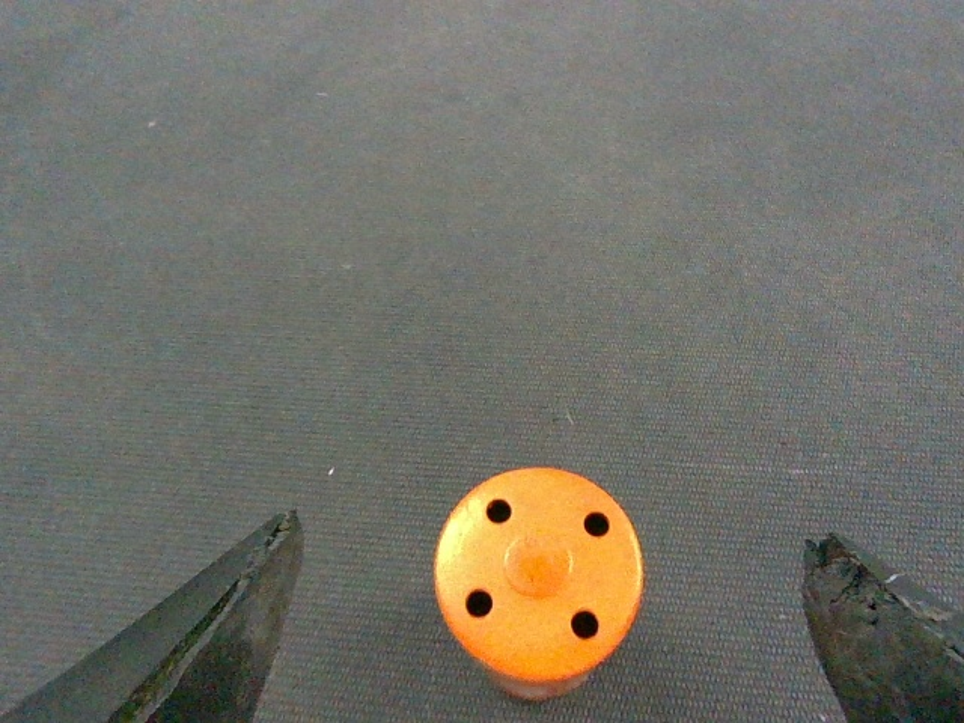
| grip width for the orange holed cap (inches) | 1.6 |
